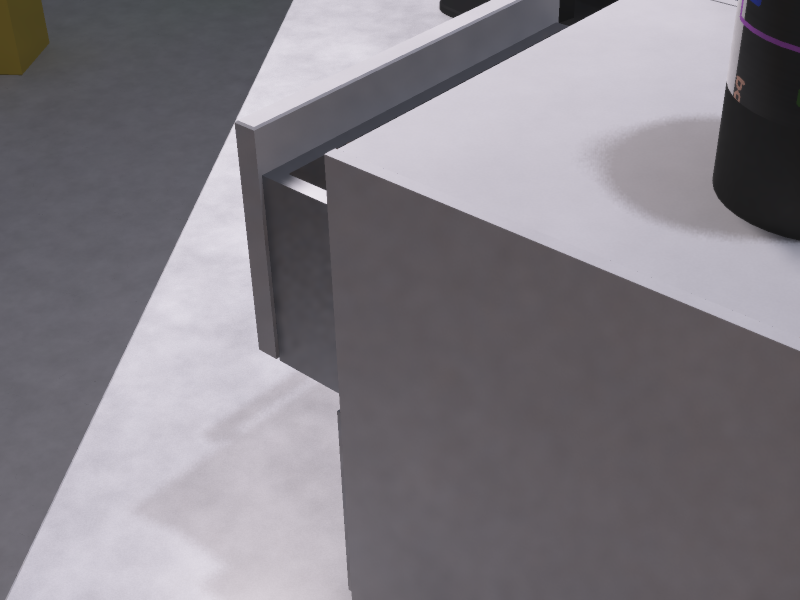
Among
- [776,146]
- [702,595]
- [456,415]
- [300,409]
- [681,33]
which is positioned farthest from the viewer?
[300,409]

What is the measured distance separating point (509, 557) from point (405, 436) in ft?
0.218

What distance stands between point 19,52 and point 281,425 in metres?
2.723

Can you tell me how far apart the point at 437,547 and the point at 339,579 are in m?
0.124

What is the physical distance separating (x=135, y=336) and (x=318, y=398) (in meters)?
0.147

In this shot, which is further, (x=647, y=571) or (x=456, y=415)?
(x=456, y=415)

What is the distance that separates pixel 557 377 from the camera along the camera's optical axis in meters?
0.437

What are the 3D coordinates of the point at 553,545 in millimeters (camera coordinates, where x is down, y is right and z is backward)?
(98, 61, -483)

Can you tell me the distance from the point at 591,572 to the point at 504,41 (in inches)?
11.15

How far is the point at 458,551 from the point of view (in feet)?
1.739

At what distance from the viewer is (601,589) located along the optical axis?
0.475m

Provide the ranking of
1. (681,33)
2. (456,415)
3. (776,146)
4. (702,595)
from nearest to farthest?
(776,146), (702,595), (456,415), (681,33)

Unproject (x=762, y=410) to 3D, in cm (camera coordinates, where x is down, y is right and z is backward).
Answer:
(3.5, 11.4, -38.1)

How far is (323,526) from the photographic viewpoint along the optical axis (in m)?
0.679

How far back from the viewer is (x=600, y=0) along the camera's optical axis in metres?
1.294

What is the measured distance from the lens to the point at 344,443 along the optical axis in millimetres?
553

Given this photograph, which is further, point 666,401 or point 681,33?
point 681,33

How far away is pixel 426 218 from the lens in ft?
1.464

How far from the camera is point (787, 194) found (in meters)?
0.406

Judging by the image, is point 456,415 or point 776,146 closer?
point 776,146

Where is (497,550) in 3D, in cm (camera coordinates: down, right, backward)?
(10.5, 4.1, -51.0)

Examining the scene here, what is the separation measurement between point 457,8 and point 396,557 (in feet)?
2.747

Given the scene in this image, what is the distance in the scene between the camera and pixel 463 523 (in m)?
0.518
